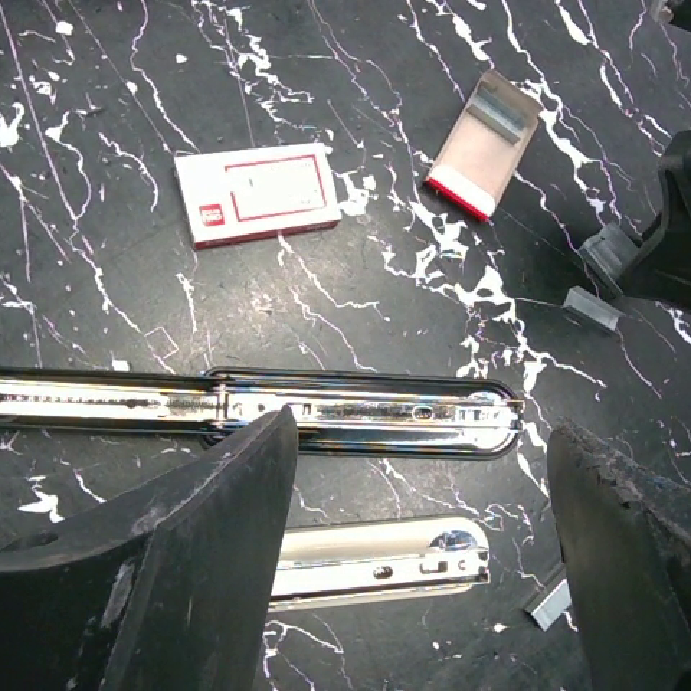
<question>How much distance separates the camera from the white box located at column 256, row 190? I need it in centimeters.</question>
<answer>Maybe 28.4 centimeters.</answer>
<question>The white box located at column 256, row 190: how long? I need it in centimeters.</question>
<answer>Maybe 6.7 centimeters.</answer>
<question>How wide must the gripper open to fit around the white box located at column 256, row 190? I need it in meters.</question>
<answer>0.041 meters or so.</answer>
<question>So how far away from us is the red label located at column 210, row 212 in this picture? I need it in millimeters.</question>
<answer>Close to 275 millimeters.</answer>
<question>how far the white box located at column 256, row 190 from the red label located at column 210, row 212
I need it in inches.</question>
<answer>Estimated: 0.9 inches.</answer>
